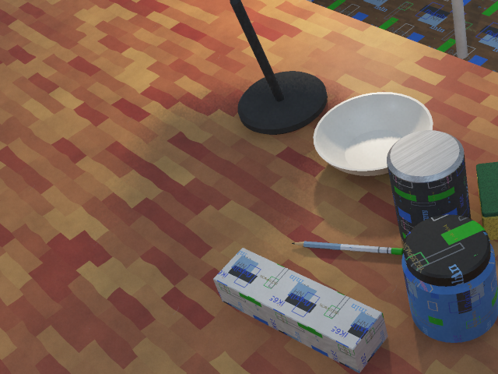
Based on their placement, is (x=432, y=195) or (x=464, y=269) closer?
(x=464, y=269)

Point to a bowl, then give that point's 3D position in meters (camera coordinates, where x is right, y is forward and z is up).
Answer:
(368, 131), at (0.144, 1.042, 0.067)

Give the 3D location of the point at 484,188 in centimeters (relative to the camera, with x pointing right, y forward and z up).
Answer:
(23.9, 87.8, -0.1)

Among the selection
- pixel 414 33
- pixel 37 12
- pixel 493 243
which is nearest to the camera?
pixel 493 243

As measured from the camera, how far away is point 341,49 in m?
1.19

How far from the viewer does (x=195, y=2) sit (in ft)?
4.52

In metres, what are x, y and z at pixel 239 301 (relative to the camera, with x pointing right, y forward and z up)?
(-0.010, 0.879, -0.116)

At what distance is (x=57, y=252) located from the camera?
3.373 ft

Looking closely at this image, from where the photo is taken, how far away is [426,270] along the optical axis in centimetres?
74.8

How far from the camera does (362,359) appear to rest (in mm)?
799

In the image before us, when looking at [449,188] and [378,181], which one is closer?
[449,188]

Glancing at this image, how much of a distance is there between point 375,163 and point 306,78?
185 millimetres

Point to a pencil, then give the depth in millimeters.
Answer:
(351, 248), 911 millimeters

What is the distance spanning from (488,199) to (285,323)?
0.24 m

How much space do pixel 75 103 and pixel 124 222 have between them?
0.942 feet

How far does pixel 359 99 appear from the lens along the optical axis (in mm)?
1043

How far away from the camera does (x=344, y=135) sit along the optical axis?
3.407ft

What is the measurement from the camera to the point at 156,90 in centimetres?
122.3

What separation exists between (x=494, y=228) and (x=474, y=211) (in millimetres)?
51
